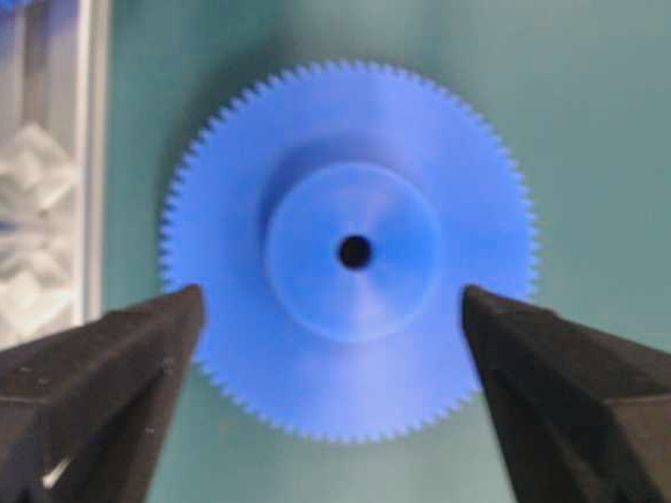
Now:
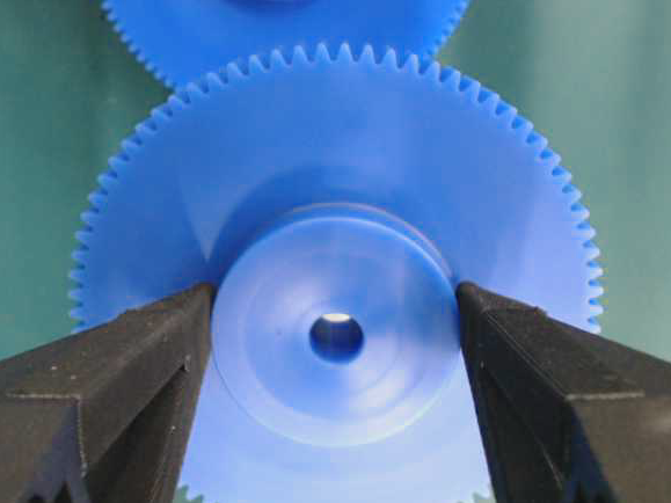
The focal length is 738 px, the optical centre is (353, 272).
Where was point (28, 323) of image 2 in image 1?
out of view
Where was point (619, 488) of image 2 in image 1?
on the gripper
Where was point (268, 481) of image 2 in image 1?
out of view
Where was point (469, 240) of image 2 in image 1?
out of view
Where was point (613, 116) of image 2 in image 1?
[415, 16]
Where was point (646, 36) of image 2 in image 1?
out of view
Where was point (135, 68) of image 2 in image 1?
out of view
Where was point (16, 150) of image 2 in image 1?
out of view
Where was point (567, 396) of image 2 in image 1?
on the gripper
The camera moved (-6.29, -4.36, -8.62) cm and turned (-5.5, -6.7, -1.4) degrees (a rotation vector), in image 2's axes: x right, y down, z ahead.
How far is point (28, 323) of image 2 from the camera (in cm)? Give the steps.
Same point in image 1: out of view, so can't triangulate
Estimated depth ≈ 34.3 cm
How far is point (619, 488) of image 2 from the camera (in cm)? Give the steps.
Same point in image 1: it moves with the camera, so can't triangulate
Estimated depth ≈ 7.8 cm
